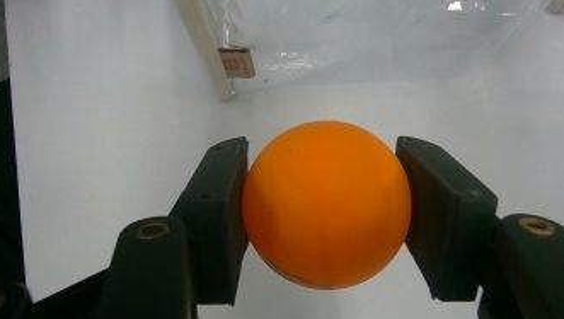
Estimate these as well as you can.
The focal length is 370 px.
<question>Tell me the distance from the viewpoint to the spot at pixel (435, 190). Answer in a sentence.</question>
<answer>Relative to the camera, the spot at pixel (435, 190) sits at a depth of 3.2 in.</answer>
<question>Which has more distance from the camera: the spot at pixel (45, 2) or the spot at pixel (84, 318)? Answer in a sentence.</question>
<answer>Checking the spot at pixel (84, 318) against the spot at pixel (45, 2), the farther from the camera turns out to be the spot at pixel (45, 2).</answer>
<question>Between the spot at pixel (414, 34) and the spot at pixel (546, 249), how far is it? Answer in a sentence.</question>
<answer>The segment joining the spot at pixel (546, 249) and the spot at pixel (414, 34) has a length of 8.5 in.</answer>
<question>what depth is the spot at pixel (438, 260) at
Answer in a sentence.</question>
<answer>The depth of the spot at pixel (438, 260) is 3.1 in.</answer>
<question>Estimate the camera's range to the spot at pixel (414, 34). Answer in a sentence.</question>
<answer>The camera sees the spot at pixel (414, 34) at a depth of 9.8 in.</answer>
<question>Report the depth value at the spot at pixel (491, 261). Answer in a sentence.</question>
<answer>Seen from the camera, the spot at pixel (491, 261) lies at a depth of 2.9 in.</answer>
